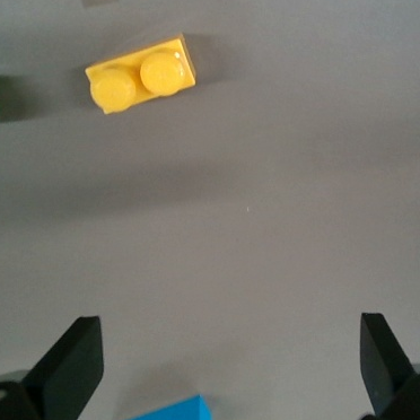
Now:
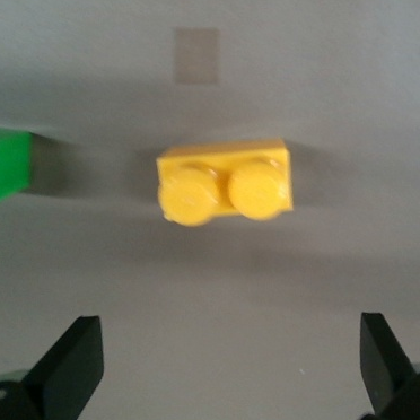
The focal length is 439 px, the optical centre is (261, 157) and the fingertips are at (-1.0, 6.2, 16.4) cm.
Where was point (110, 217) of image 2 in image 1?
[66, 126]
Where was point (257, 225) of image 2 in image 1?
[181, 106]
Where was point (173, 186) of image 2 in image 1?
[100, 85]
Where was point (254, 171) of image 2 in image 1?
[156, 59]
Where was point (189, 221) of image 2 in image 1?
[119, 108]
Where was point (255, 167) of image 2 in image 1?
[156, 57]
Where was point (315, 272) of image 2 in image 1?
[235, 131]
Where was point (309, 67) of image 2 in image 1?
out of view
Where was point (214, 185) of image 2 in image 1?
[129, 77]
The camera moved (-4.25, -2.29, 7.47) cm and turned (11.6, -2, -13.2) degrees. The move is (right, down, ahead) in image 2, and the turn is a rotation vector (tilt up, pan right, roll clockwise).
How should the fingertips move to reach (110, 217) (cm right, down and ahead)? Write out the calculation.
In image 1: (66, 126)
Lens distortion: small
Corrected for the turn = (66, 126) rotated by (-11.6, 2, 13.2) degrees = (87, 173)
Shift in y = 173 - 217 = -44 px
Pixels from centre = 173 - 157 = 16 px
Depth = (focal length · move down - pixels from centre · move ahead) / shift = (439 · (-2.29) - 16 · 7.47) / (-44) = (-1005.31 - 119.52) / (-44) = -1124.83 / (-44) = 25.6 cm
Right of the camera = (x - centre x) · depth / focal length = (110 - 261) · 25.6 / 439 = -8.8 cm
Down from the camera = (y - centre y) · depth / focal length = (217 - 157) · 25.6 / 439 = 3.5 cm
Offset = (right, down, depth) - fingertips = (-8.8, 3.5, 25.6) - (-1.0, 6.2, 16.4) = (-7.8, -2.7, 9.2) cm
Would the fingertips close on that exact spot? no
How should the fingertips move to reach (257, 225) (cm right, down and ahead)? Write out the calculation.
In image 1: (181, 106)
Lens distortion: small
Corrected for the turn = (181, 106) rotated by (-11.6, 2, 13.2) degrees = (201, 179)
Shift in x = 201 - 257 = -56 px
Pixels from centre = 201 - 261 = -60 px
Depth = (focal length · move right - pixels from centre · move ahead) / shift = (439 · (-4.25) - (-60) · 7.47) / (-56) = (-1865.75 - (-448.2)) / (-56) = -1417.55 / (-56) = 25.3 cm
Right of the camera = (x - centre x) · depth / focal length = (257 - 261) · 25.3 / 439 = -0.2 cm
Down from the camera = (y - centre y) · depth / focal length = (225 - 157) · 25.3 / 439 = 3.9 cm
Offset = (right, down, depth) - fingertips = (-0.2, 3.9, 25.3) - (-1.0, 6.2, 16.4) = (0.8, -2.3, 8.9) cm
Would the fingertips close on that exact spot? no
